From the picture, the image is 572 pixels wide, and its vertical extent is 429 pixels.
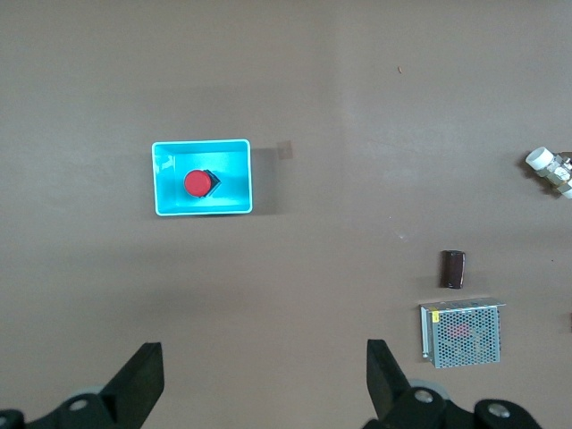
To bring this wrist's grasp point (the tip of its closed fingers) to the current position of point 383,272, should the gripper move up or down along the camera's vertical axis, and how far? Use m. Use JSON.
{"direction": "down", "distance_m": 0.030}

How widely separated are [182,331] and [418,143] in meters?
0.515

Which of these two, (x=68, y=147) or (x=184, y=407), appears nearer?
(x=68, y=147)

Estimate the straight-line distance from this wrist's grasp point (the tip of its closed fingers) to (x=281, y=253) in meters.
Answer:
0.426

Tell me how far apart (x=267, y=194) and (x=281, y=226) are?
5.9 cm

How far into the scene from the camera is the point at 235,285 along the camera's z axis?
595 mm

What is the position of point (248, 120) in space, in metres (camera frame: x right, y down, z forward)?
(-0.066, -0.162, 0.572)

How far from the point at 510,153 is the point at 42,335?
863 millimetres

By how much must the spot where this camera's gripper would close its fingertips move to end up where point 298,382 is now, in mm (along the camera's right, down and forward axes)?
(27, 229, 446)

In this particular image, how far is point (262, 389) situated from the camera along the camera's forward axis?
61.0 centimetres

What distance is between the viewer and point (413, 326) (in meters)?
0.602

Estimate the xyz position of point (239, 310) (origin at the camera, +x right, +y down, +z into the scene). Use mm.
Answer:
(-84, 159, 598)

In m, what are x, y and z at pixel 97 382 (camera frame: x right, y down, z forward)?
(-0.338, 0.290, 0.608)

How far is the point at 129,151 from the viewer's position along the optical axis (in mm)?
575

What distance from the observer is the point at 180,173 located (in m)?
0.576

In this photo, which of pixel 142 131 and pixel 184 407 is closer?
pixel 142 131

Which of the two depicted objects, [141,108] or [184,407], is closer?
[141,108]

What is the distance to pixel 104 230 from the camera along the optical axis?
585 millimetres

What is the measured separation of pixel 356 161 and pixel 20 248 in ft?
1.937

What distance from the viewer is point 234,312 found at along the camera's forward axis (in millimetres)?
599

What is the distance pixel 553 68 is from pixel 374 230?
39.4cm

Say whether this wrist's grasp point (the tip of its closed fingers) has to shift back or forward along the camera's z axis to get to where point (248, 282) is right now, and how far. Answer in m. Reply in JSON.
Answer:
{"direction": "forward", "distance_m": 0.430}

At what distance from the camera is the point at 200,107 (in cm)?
56.9

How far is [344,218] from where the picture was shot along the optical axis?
1.923 ft

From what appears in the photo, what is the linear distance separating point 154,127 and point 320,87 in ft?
0.927
